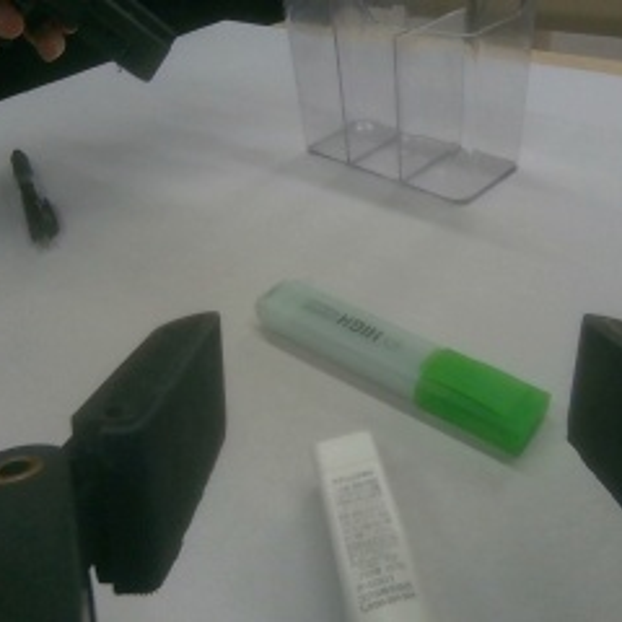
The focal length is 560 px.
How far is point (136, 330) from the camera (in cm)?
24.9
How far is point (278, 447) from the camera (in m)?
0.195
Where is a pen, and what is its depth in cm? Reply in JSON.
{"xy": [34, 195], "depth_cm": 34.3}
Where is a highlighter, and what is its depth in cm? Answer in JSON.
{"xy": [400, 361], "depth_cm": 20.0}
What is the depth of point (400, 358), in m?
0.201
